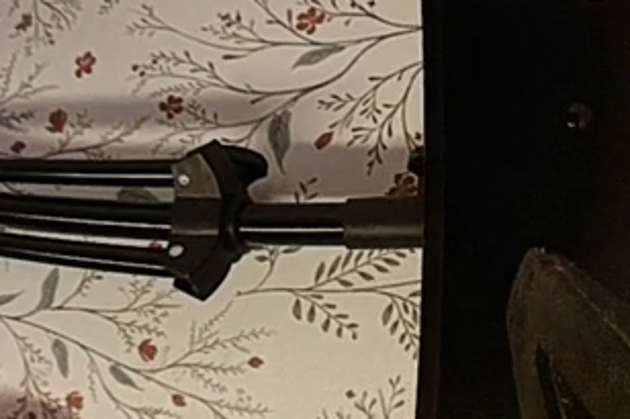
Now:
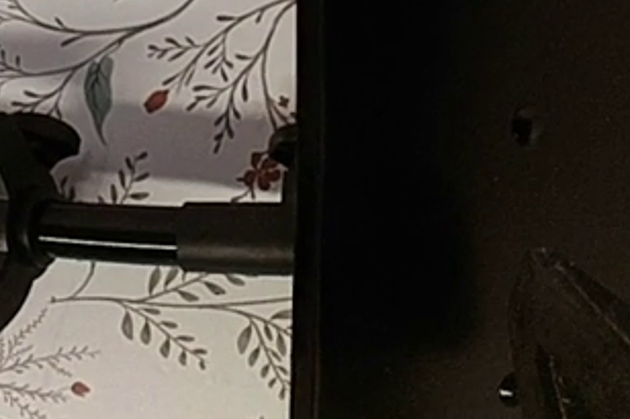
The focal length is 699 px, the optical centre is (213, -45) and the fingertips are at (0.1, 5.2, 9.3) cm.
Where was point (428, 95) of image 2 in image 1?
[510, 99]
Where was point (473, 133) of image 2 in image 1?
[541, 125]
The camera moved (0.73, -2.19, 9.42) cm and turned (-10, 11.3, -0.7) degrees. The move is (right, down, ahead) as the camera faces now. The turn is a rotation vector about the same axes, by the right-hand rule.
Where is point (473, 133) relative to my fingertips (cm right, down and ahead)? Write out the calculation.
Same point in image 1: (541, 125)
Lens distortion: large, but it mostly cancels out here
Corrected for the turn = (541, 125) rotated by (10, -11.3, 0.7) degrees = (378, -5)
Shift in y = -5 - 133 = -138 px
Pixels from centre = -5 - (-45) = 40 px
Depth = (focal length * move down - pixels from centre * move ahead) / shift = (699 * (-2.19) - 40 * 9.42) / (-138) = (-1530.81 - 376.8) / (-138) = -1907.61 / (-138) = 13.8 cm
Right of the camera ~ 5.5 cm
Down from the camera ~ 3.8 cm
From the fingertips = (right, down, depth) - fingertips = (5.5, 3.8, 13.8) - (0.1, 5.2, 9.3) = (5.4, -1.4, 4.5) cm
Is that point where the fingertips would close? no
